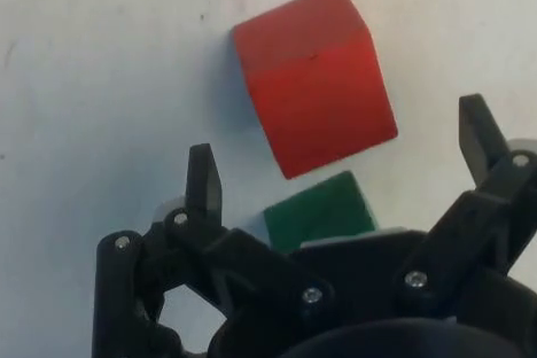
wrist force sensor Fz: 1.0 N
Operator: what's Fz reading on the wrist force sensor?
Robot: 1.0 N
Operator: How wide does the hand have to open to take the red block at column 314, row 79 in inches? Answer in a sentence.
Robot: That'd be about 1.9 inches.
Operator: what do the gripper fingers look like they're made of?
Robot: They look like black plastic with metal screws at the joints.
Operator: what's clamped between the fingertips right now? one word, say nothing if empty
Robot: Nothing
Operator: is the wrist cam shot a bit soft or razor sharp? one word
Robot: Soft
